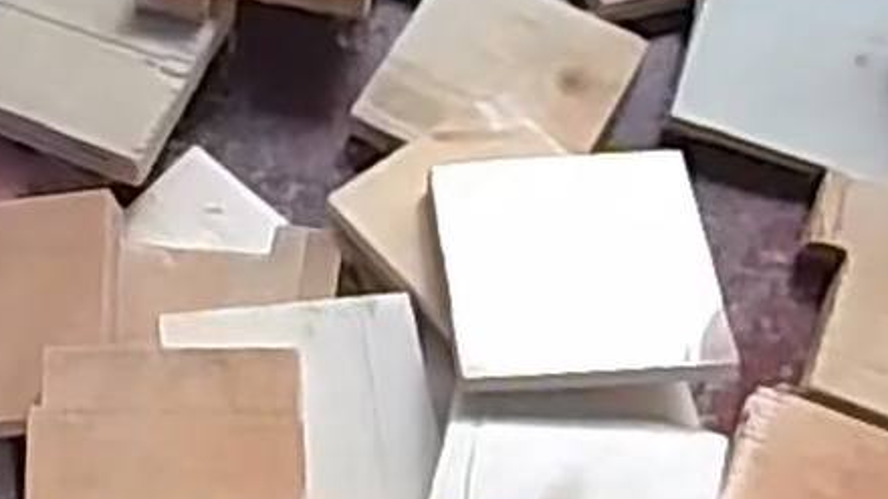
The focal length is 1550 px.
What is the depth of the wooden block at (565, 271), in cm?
53.3
